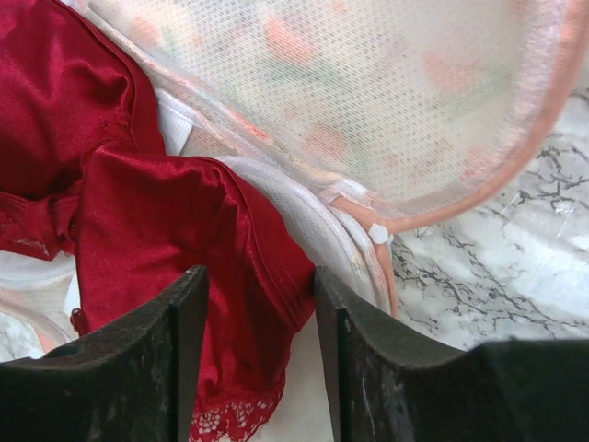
Going by depth from the camera, is the spot at [205, 171] the nearer one relative to the spot at [251, 33]? Reply YES or NO. Answer: YES
the spot at [86, 182] vs the spot at [55, 197], which is further away Answer: the spot at [55, 197]
Please give distance of the spot at [86, 182] from the spot at [112, 308]. In cm, please. A rough figure will do. Don't use digits. Answer: six centimetres
Guess how far the spot at [375, 204] is from the lens. In cm, please. A rough figure will do. Don't use digits. Answer: nineteen centimetres
For this image, is the spot at [112, 308] less than 39 centimetres away from the camera? Reply YES or NO. Answer: YES
Work out how far the spot at [423, 76] is from the camera's viewpoint. In cm, please. A rough figure will do. Don't use digits. Answer: eighteen centimetres
